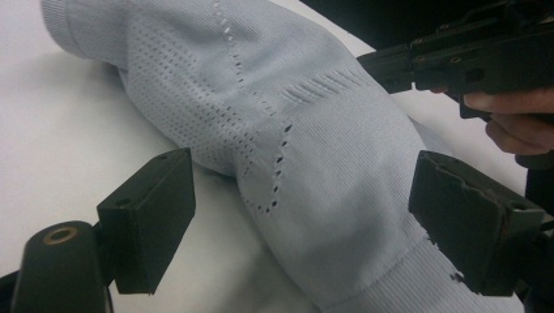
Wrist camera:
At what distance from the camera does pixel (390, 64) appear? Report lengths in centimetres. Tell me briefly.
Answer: Somewhere near 18.4cm.
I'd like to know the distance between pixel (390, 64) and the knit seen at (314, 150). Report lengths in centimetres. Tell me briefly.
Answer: Roughly 9.1cm.
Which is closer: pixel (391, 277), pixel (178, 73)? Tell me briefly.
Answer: Pixel (391, 277).
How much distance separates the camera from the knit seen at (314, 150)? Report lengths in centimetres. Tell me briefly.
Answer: Somewhere near 14.1cm.
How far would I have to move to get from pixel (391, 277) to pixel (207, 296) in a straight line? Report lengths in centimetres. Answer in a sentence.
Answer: The distance is about 8.7cm.
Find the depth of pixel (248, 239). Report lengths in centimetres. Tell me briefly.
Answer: 16.1cm, roughly.
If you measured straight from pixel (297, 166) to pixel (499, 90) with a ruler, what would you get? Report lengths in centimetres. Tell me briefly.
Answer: Roughly 12.1cm in a straight line.
